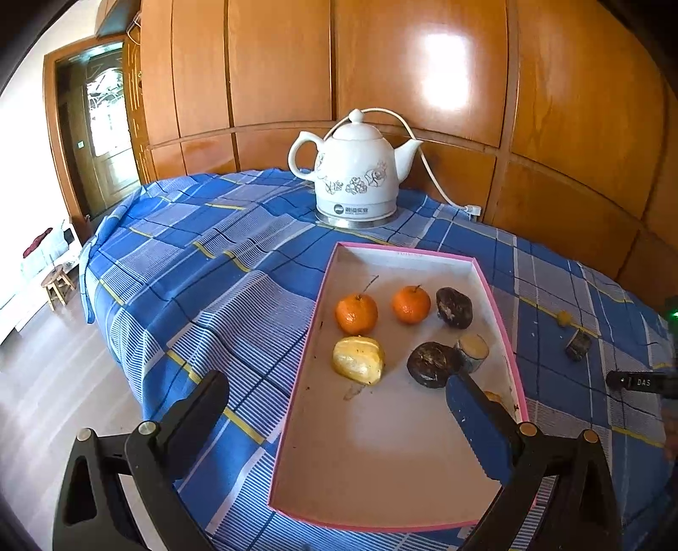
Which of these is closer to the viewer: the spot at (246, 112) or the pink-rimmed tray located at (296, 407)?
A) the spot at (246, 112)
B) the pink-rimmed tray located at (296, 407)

B

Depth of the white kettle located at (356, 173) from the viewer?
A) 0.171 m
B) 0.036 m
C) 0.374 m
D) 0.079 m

C

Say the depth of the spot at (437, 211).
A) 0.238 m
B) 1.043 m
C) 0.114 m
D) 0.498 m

D

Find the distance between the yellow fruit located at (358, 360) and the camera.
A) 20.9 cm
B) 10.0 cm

A

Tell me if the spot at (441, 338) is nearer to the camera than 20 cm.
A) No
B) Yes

A

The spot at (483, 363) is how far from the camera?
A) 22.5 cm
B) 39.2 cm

A

